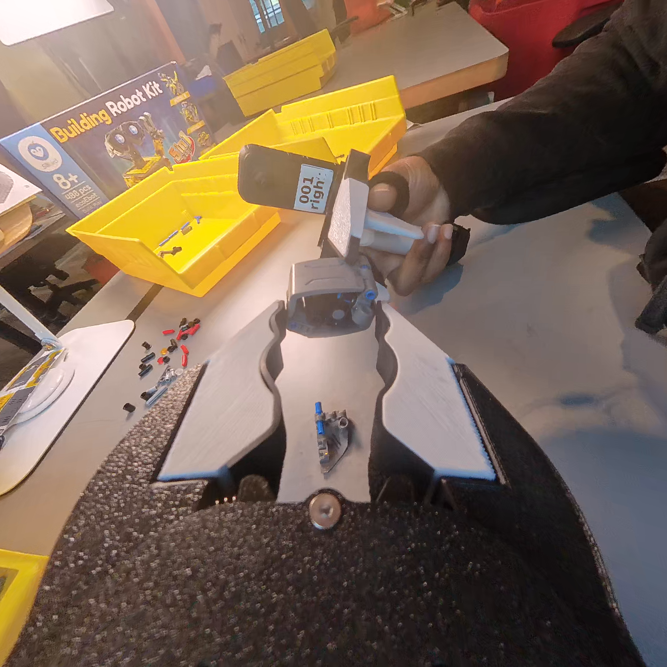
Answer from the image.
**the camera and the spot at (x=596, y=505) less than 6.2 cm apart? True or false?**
False

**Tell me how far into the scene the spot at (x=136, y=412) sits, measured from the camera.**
Around 28.8 cm

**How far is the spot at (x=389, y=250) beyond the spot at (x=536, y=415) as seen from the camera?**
Around 5.1 cm

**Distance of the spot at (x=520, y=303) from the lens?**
Around 23.0 cm

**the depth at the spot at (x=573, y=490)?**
Around 14.8 cm

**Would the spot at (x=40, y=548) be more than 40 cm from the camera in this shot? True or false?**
False

